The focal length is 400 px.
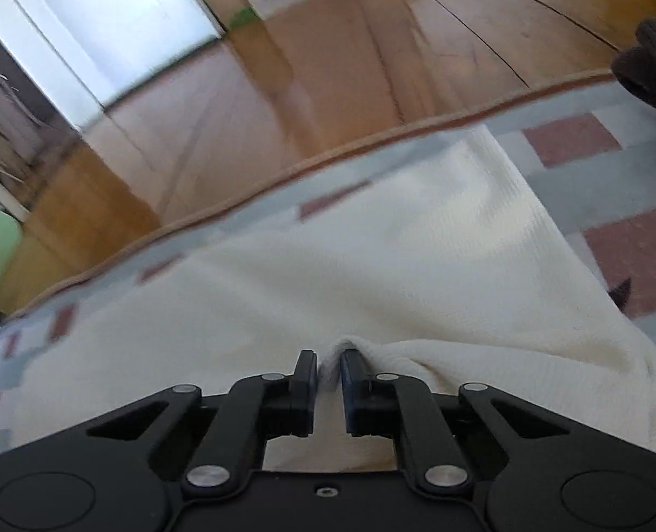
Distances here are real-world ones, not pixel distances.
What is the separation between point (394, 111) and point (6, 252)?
1.202 meters

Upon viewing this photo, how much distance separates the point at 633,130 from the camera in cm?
22.7

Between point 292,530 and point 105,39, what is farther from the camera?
point 105,39

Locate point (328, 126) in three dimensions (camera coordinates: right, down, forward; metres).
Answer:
(0.001, -0.152, 0.423)

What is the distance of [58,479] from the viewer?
0.155ft

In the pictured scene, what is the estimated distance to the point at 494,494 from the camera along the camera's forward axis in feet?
0.164

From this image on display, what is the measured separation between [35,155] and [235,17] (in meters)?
1.781

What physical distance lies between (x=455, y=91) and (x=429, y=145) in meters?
0.095

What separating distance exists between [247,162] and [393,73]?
0.681ft

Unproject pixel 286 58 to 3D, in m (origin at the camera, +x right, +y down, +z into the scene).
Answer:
(-0.077, -0.396, 0.696)

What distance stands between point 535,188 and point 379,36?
0.444 m

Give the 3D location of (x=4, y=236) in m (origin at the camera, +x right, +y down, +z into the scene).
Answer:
(-1.011, -0.098, 0.965)

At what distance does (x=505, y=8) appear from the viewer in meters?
0.455

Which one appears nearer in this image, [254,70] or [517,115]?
[517,115]

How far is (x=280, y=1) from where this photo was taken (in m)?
1.111

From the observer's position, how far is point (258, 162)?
1.466 ft

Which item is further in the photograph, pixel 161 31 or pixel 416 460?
pixel 161 31

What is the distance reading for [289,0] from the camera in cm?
110.8

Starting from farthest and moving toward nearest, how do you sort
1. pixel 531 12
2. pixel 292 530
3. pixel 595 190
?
pixel 531 12 → pixel 595 190 → pixel 292 530

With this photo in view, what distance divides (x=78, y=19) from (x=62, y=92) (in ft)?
1.357

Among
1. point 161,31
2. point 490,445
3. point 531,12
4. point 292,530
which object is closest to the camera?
point 292,530

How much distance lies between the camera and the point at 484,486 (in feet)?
0.176

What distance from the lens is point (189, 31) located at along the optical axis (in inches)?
48.56
